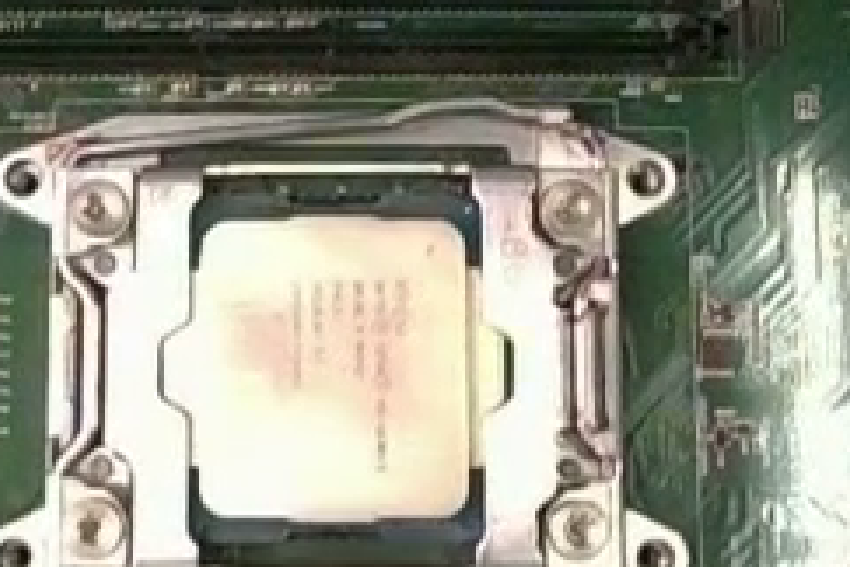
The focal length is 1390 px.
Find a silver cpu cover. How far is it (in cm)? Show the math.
Pixel: (337, 330)
Endpoints: (50, 367), (617, 367)
Size in pixels = 617 - 50 = 567 px
Actual size ≈ 8.3 cm
Distance from the camera = focal length · actual size / size in pixels = 1390 · 8.3 / 567 = 20.3 cm
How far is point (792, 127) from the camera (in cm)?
21.2
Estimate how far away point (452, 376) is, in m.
0.20
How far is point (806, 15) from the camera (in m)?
0.21
